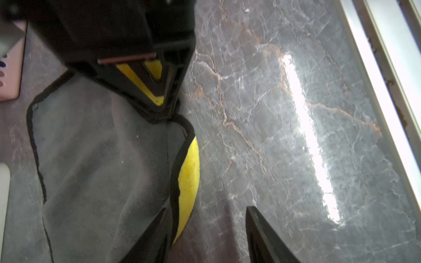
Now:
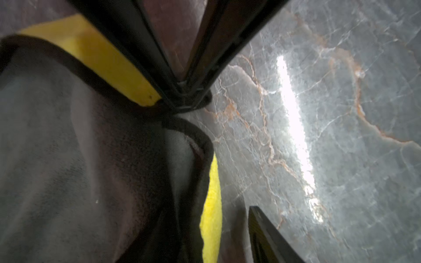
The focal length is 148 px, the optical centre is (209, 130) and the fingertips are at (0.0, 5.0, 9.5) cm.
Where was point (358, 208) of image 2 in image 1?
[283, 152]
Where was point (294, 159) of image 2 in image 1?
[239, 121]
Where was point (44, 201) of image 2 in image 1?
[90, 159]
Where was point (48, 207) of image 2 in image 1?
[92, 163]
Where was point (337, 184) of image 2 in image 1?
[268, 136]
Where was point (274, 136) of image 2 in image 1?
[227, 107]
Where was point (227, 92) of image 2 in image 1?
[196, 80]
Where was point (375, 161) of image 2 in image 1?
[294, 119]
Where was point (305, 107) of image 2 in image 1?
[247, 85]
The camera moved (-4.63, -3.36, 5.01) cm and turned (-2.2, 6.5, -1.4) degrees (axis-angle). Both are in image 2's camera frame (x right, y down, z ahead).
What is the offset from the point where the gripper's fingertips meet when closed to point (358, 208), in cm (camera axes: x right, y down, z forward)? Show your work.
Match in image 1: (283, 152)
Lens distortion: small
Without the rotation = (283, 152) rotated by (2.2, -6.5, 1.4) degrees = (262, 147)
Disparity in x = 262 − 358 = -96 px
Pixels from centre = 262 − 209 = 53 px
Depth = (focal length × move right − pixels from centre × move ahead) ÷ disparity = (148 × (-4.63) − 53 × 5.01) ÷ (-96) = (-685.24 − 265.53) ÷ (-96) = -950.77 ÷ (-96) = 9.9 cm
Right of the camera ≈ 10.1 cm
Down from the camera ≈ 5.0 cm
From the fingertips = (right, down, depth) − fingertips = (10.1, 5.0, 9.9) − (0.0, 5.0, 9.5) = (10.1, 0.0, 0.4) cm
Would the fingertips close on that exact spot? no
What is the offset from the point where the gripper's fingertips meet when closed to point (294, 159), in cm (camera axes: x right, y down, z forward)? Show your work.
Match in image 1: (239, 121)
Lens distortion: small
Without the rotation = (239, 121) rotated by (2.2, -6.5, 1.4) degrees = (222, 116)
Disparity in x = 222 − 294 = -72 px
Pixels from centre = 222 − 209 = 13 px
Depth = (focal length × move right − pixels from centre × move ahead) ÷ disparity = (148 × (-4.63) − 13 × 5.01) ÷ (-72) = (-685.24 − 65.13) ÷ (-72) = -750.37 ÷ (-72) = 10.4 cm
Right of the camera = (x − centre x) × depth ÷ focal length = (294 − 209) × 10.4 ÷ 148 = 6.0 cm
Down from the camera = (y − centre y) × depth ÷ focal length = (159 − 130) × 10.4 ÷ 148 = 2.0 cm
From the fingertips = (right, down, depth) − fingertips = (6.0, 2.0, 10.4) − (0.0, 5.0, 9.5) = (6.0, -3.0, 0.9) cm
Would the fingertips close on that exact spot? no
